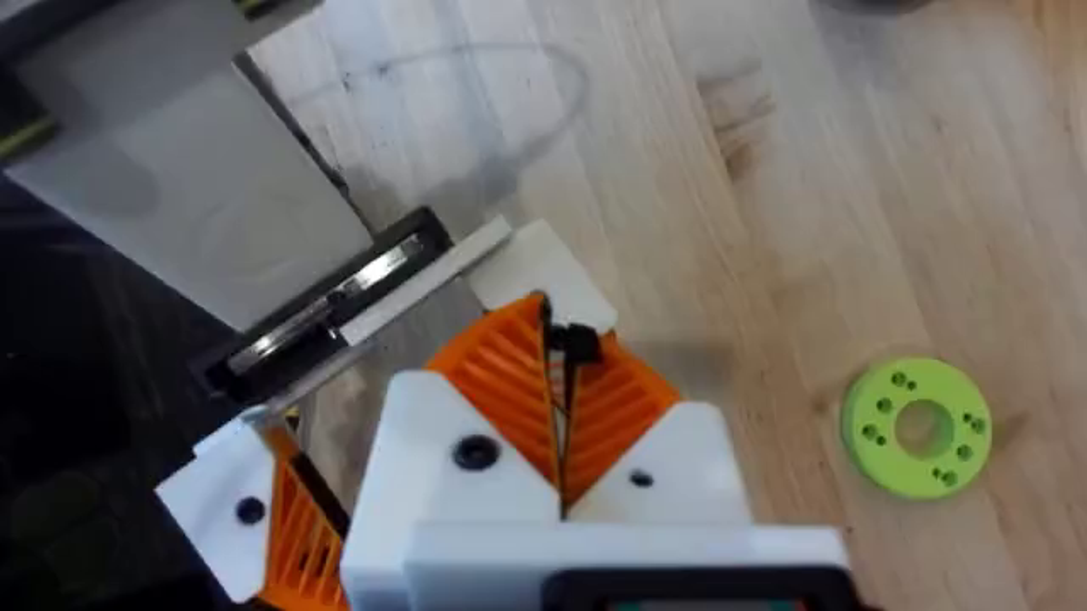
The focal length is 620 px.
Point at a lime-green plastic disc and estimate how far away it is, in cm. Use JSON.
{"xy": [929, 472], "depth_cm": 38.8}
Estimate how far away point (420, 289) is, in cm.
22.0
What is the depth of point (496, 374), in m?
0.17
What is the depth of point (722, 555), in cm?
10.7
